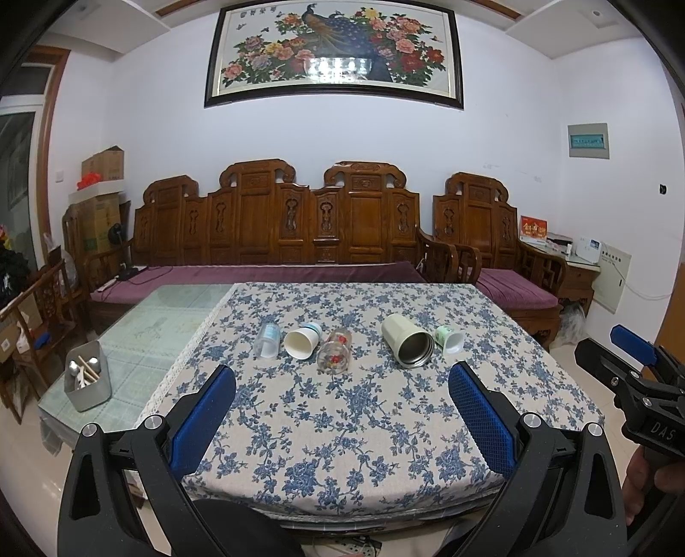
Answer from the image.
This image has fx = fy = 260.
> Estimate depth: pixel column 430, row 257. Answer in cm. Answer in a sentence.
The camera is separated from pixel column 430, row 257 by 138.7 cm.
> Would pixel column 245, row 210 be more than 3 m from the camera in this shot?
no
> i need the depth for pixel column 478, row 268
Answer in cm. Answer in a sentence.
Pixel column 478, row 268 appears at a camera distance of 110.7 cm.
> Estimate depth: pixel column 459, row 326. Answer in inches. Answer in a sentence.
The z-distance from the camera to pixel column 459, row 326 is 28.7 in.
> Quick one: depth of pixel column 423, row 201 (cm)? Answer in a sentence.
Measured from the camera, pixel column 423, row 201 is 164.7 cm away.
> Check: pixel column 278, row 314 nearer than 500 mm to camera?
no
